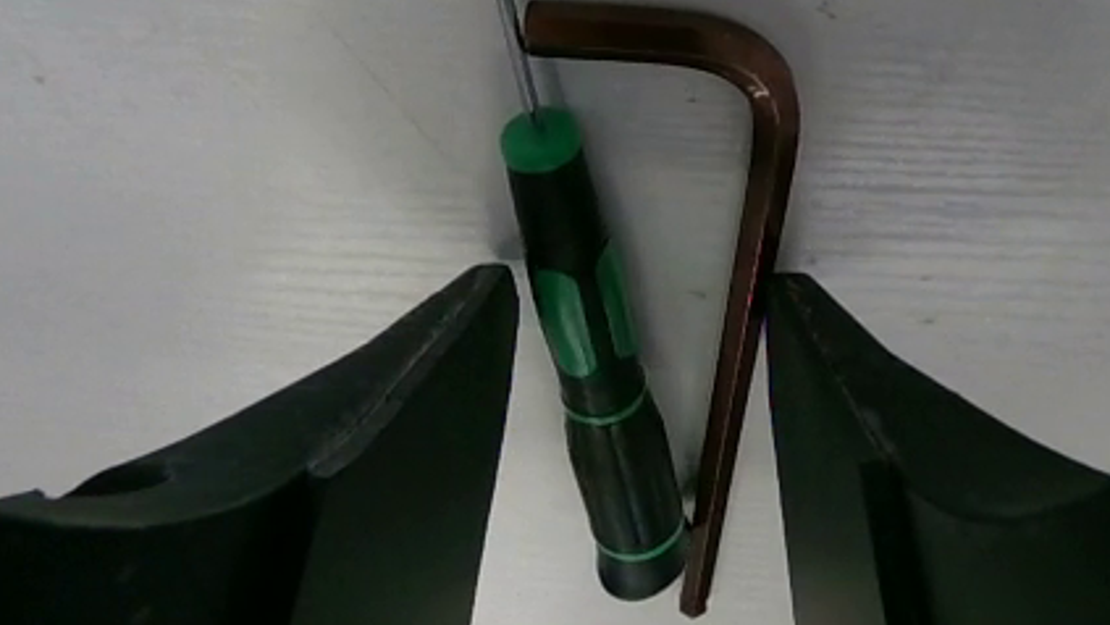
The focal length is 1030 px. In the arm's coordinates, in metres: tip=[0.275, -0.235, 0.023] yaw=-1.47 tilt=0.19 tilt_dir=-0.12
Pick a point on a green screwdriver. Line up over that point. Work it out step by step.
Green screwdriver: at (578, 366)
Spot straight below the gripper: (636, 288)
Offset right in the image ≈ -0.009 m
Offset up in the image ≈ -0.008 m
Image right, in the arm's axes = (cos(yaw), sin(yaw)) = (cos(-1.47), sin(-1.47)) = (0.101, -0.995)
Image up, in the arm's axes = (-sin(yaw), cos(yaw)) = (0.995, 0.101)
Move = offset right × image right + offset up × image up = -0.009 × (0.101, -0.995) + (-0.008) × (0.995, 0.101) = (-0.009, 0.008) m
Target = tip + move = (0.275, -0.235) + (-0.009, 0.008) = (0.266, -0.227) m
Length of the move = √((-0.009)² + 0.008²) = 0.012 m
Lined up before moving (within 0.02 m)? 0.012 < 0.02, so yes
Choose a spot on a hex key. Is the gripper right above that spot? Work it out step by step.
Hex key: at (757, 235)
Spot straight below the gripper: (636, 288)
Offset right in the image ≈ 0.017 m
Offset up in the image ≈ 0.010 m
Image right, in the arm's axes = (cos(yaw), sin(yaw)) = (cos(-1.47), sin(-1.47)) = (0.101, -0.995)
Image up, in the arm's axes = (-sin(yaw), cos(yaw)) = (0.995, 0.101)
Move = offset right × image right + offset up × image up = 0.017 × (0.101, -0.995) + 0.010 × (0.995, 0.101) = (0.012, -0.016) m
Target = tip + move = (0.275, -0.235) + (0.012, -0.016) = (0.287, -0.251) m
Length of the move = √(0.012² + (-0.016)²) = 0.02000 m
Lined up (within 0.02 m)? 0.02000 ≥ 0.02, so no
